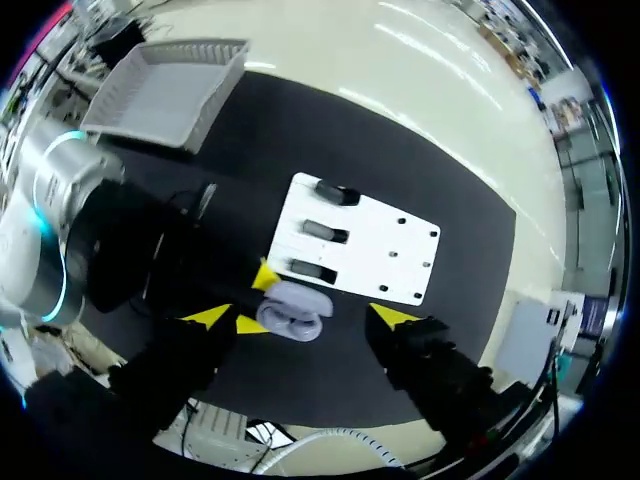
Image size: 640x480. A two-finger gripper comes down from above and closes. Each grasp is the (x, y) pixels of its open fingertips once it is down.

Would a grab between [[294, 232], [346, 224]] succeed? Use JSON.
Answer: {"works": true}

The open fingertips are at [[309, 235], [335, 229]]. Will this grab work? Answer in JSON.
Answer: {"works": false, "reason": "too_narrow"}

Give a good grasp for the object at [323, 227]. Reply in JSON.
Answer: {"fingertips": [[318, 245], [326, 219]]}

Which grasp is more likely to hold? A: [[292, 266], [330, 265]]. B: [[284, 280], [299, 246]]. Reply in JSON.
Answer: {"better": "B", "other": "too_narrow"}

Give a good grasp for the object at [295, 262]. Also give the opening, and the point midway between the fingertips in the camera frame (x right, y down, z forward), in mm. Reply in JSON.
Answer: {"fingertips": [[307, 282], [315, 256]], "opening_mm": 42, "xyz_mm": [5, 54, 319]}

